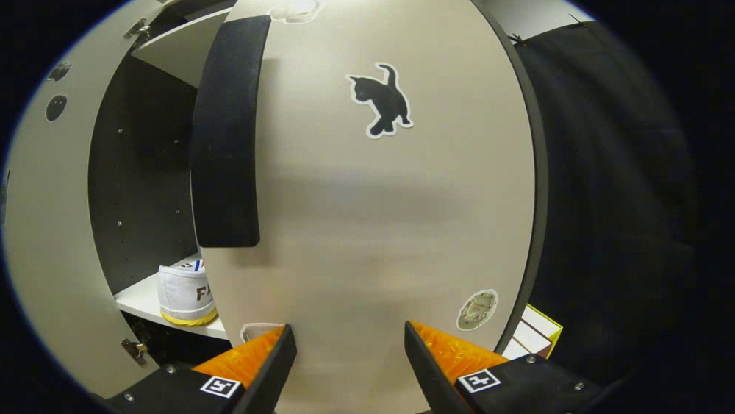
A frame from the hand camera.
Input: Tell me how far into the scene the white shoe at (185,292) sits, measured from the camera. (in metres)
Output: 0.151 m
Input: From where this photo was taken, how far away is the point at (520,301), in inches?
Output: 6.8 in
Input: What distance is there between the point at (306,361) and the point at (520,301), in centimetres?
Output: 20.4 cm
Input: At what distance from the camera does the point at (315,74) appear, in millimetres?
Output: 119 mm
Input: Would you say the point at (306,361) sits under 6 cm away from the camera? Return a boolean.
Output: false
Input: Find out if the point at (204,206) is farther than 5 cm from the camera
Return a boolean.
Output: true
